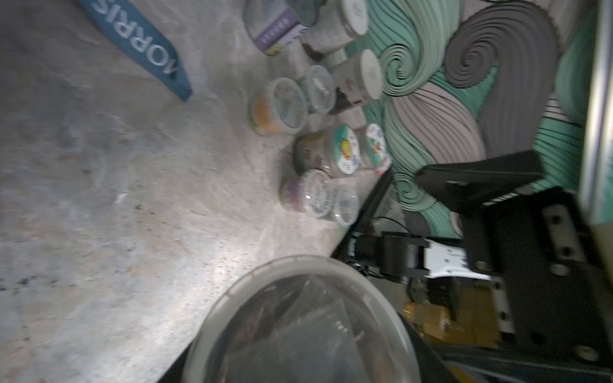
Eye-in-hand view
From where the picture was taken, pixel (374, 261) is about 17.3 inches away.
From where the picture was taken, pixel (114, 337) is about 8.0 inches away.
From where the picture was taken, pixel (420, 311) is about 28.7 inches away.
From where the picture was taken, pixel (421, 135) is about 23.6 inches away.
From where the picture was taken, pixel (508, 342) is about 6.3 inches away.
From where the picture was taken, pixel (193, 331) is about 10.0 inches away.
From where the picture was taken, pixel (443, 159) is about 23.7 inches away.
